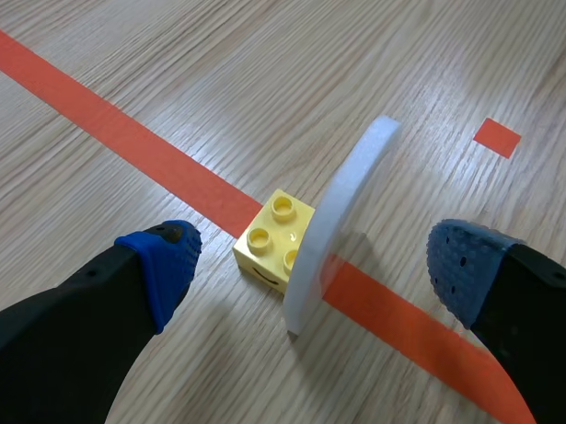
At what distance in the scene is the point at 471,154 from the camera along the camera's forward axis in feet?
0.602

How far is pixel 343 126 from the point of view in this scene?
0.190 meters

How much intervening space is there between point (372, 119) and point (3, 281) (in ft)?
0.613

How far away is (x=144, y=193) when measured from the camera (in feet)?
0.554

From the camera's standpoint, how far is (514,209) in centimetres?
16.9

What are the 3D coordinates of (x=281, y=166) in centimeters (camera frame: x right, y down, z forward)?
(-0.1, -2.2, 17.8)

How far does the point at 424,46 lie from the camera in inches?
8.64

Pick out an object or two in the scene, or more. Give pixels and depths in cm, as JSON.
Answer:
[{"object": "white leaf card", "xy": [327, 222], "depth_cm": 8.0}, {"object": "small yellow brick", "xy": [274, 241], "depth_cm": 13.7}]

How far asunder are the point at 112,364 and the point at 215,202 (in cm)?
9.4

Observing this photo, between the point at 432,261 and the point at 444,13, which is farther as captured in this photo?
the point at 444,13

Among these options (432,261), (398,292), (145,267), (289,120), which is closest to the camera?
(145,267)

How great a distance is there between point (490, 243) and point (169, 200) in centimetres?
13.1

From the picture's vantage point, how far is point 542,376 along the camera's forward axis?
0.261 ft

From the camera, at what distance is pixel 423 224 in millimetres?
165

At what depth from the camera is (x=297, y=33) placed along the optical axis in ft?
0.729

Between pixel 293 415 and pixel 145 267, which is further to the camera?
pixel 293 415

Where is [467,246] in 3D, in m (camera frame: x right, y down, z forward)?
(0.051, 0.009, 0.098)

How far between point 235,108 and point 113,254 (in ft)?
0.409
